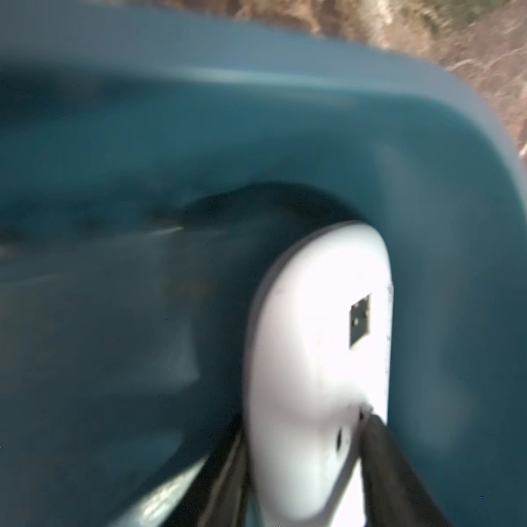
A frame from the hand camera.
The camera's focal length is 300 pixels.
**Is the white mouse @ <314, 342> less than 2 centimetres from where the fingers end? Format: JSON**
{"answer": false}

